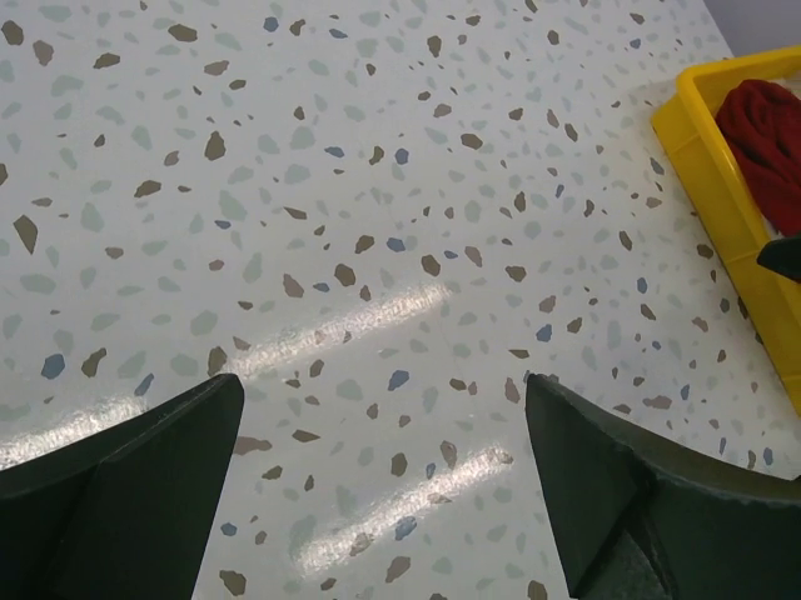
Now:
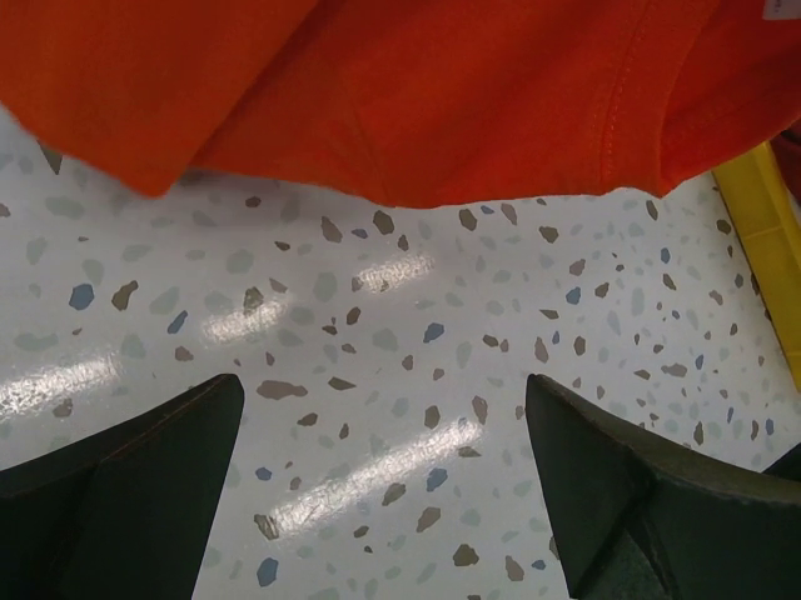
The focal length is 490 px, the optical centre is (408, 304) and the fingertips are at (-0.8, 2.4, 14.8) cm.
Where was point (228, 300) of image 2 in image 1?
[193, 361]
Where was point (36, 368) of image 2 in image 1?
[10, 437]
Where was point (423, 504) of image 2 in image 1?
[392, 553]
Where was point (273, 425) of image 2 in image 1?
[238, 480]
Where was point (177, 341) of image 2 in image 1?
[143, 403]
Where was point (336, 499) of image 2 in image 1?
[301, 551]
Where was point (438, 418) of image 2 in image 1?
[405, 465]
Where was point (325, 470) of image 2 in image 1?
[290, 523]
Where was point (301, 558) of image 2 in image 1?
out of view
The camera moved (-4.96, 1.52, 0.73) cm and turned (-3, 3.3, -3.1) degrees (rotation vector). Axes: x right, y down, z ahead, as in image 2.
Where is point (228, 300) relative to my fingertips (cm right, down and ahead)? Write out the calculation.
Match in image 1: (193, 361)
Lens distortion: small
With the camera's turn undone = (193, 361) rotated by (3, -3.3, 3.1) degrees = (157, 324)
Disparity in x = 157 - 228 = -71 px
Pixels from centre = 157 - 408 = -251 px
Depth = (focal length * move right - pixels from centre * move ahead) / disparity = (490 * (-4.96) - (-251) * 0.73) / (-71) = (-2430.4 - (-183.23)) / (-71) = -2247.17 / (-71) = 31.7 cm
Right of the camera = (x - centre x) * depth / focal length = (228 - 408) * 31.7 / 490 = -11.6 cm
Down from the camera = (y - centre y) * depth / focal length = (300 - 304) * 31.7 / 490 = -0.3 cm
Offset = (right, down, depth) - fingertips = (-11.6, -0.3, 31.7) - (-0.8, 2.4, 14.8) = (-10.8, -2.7, 16.9) cm
Between the fingers? no
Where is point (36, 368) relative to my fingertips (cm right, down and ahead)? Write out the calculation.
Match in image 1: (10, 437)
Lens distortion: small
With the camera's turn undone = (10, 437) rotated by (3, -3.3, 3.1) degrees = (-40, 393)
Disparity in x = -40 - 36 = -76 px
Pixels from centre = -40 - 408 = -448 px
Depth = (focal length * move right - pixels from centre * move ahead) / disparity = (490 * (-4.96) - (-448) * 0.73) / (-76) = (-2430.4 - (-327.04)) / (-76) = -2103.36 / (-76) = 27.7 cm
Right of the camera: about -21.4 cm
Down from the camera: about 3.7 cm
Offset = (right, down, depth) - fingertips = (-21.4, 3.7, 27.7) - (-0.8, 2.4, 14.8) = (-20.6, 1.3, 12.9) cm
Between the fingers? no
